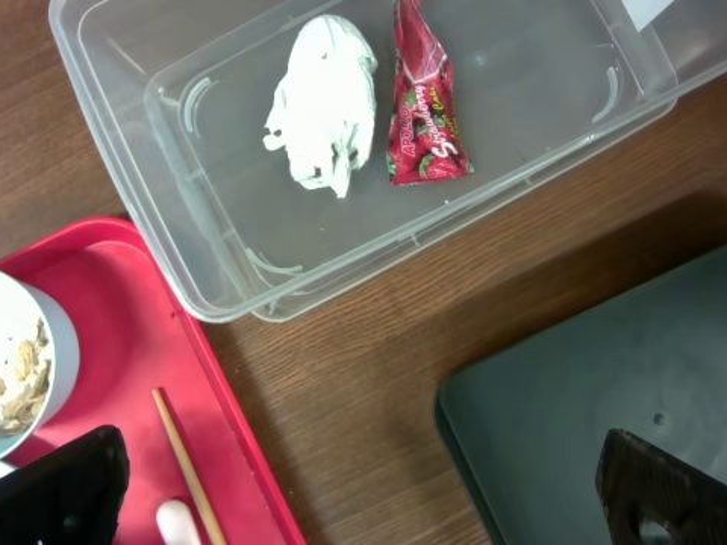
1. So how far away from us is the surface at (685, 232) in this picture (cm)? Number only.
32.4
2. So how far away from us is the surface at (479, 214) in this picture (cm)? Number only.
32.5
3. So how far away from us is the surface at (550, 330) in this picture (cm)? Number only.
32.0
